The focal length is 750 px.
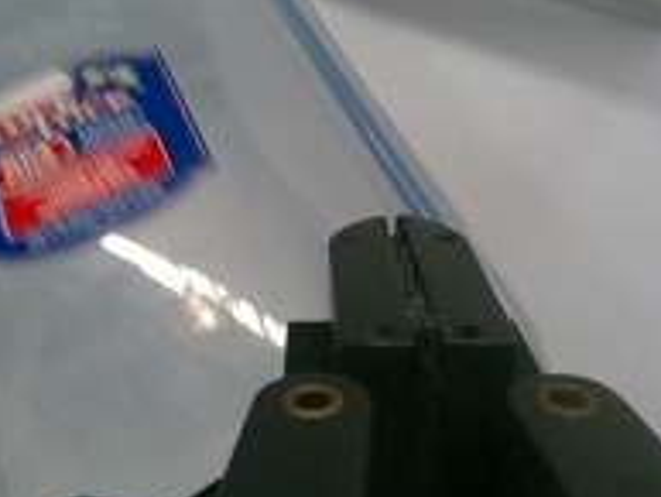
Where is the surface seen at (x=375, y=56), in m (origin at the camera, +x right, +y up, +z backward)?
(0.016, 0.070, -0.269)

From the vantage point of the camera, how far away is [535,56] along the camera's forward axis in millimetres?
258

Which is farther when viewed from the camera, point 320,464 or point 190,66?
point 190,66

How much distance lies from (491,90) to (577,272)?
0.075 m

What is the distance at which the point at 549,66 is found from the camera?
0.836 ft

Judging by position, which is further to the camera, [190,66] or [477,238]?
[477,238]

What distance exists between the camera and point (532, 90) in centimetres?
25.0

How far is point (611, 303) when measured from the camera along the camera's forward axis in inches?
8.00

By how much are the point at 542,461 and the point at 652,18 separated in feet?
0.775

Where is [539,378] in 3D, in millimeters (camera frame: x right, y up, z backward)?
(21, -13, -76)

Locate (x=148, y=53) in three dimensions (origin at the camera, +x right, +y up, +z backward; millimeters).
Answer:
(-43, 47, -178)

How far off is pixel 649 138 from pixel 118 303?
0.562ft

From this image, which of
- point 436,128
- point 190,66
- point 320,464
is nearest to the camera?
point 320,464

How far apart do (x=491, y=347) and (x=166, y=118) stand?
0.359 ft

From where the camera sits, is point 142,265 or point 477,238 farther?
point 477,238

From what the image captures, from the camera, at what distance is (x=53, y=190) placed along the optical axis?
0.157m

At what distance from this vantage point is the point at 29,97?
0.565 ft

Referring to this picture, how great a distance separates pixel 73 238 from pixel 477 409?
0.102m

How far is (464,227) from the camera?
223 mm

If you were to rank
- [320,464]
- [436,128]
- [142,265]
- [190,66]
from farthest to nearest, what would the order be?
[436,128] → [190,66] → [142,265] → [320,464]

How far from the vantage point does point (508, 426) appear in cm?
7.1

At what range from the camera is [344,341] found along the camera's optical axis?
80 millimetres

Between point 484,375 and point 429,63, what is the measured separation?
20.3cm
